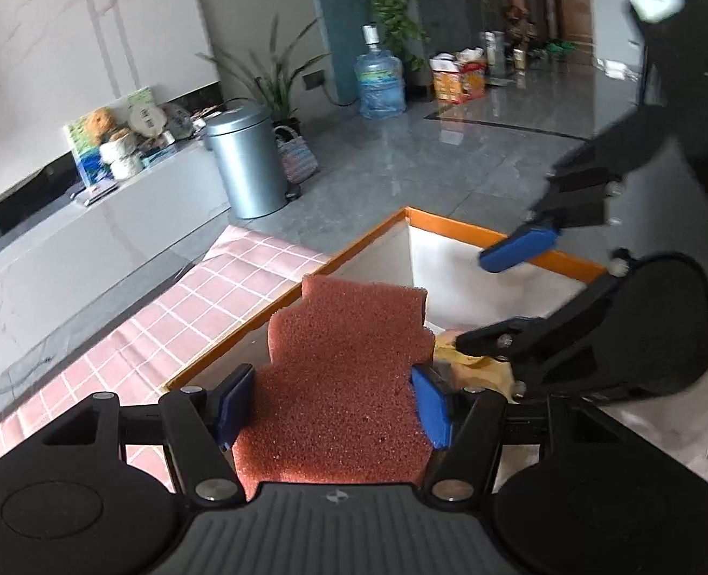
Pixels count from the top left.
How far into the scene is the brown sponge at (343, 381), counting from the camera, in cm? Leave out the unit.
13
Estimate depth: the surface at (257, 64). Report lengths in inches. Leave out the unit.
68
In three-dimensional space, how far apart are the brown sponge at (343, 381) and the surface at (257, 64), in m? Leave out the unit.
2.00
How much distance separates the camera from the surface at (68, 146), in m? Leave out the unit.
1.18
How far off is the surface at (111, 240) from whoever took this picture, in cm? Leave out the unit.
123
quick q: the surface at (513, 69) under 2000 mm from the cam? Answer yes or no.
no
